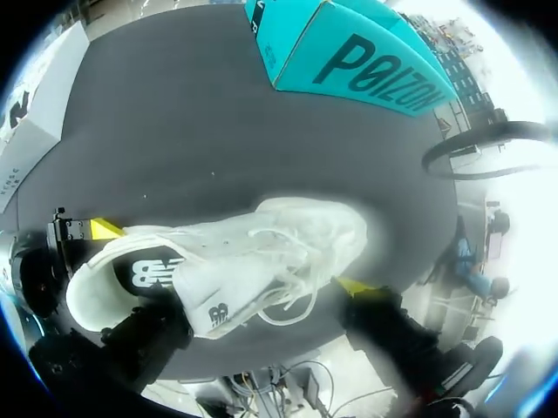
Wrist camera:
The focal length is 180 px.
If you stretched a string from point (350, 116) straight to point (399, 227), how long would it be?
A: 21.7 cm
B: 44.2 cm
C: 10.7 cm
A

How far does point (350, 116) lie from the point of view of this shot?
A: 12.2 cm
B: 17.6 cm
C: 36.7 cm
D: 25.4 cm
D

Which has more distance from the camera: point (399, 227) or point (297, 97)?
A: point (297, 97)
B: point (399, 227)
B

Distance of point (206, 180) from the lens?
A: 10.8 cm
B: 19.0 cm
B

If I'm looking through this camera, how far away is point (377, 190)?
A: 105.1 cm
B: 26.4 cm
C: 52.7 cm
D: 13.2 cm
B

Now determine: point (286, 110) or point (126, 203), which is farther from the camera?
A: point (126, 203)
B: point (286, 110)
B

